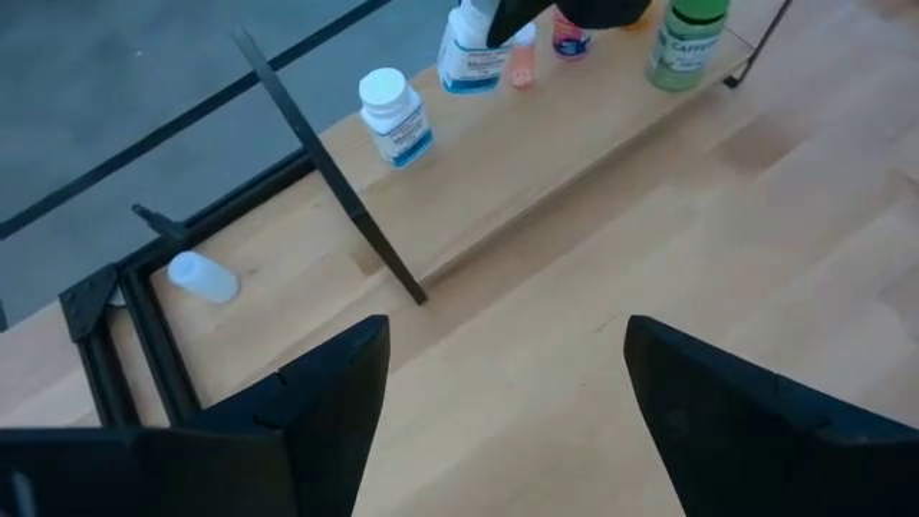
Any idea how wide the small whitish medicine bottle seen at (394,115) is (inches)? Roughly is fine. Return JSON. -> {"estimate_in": 2}
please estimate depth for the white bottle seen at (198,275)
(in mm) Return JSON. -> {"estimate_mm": 421}
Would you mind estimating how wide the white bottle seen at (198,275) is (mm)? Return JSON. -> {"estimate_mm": 33}
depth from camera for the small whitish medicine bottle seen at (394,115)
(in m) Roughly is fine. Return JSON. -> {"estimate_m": 0.38}
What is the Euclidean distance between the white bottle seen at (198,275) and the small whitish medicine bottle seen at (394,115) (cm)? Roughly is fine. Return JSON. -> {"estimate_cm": 23}
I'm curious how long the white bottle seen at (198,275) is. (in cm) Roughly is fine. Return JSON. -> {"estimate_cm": 7}
